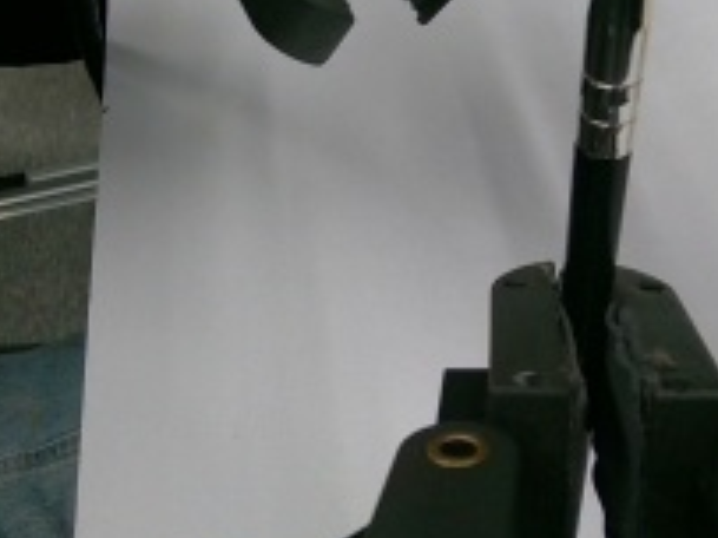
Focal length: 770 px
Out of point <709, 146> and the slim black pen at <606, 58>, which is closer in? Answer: the slim black pen at <606, 58>
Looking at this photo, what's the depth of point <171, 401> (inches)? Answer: 9.7 in
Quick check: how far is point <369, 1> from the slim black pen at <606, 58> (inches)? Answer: 11.7 in
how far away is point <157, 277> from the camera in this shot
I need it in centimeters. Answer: 27.7 cm
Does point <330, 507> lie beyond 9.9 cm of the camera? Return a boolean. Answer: true
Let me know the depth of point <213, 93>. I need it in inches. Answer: 13.1 in
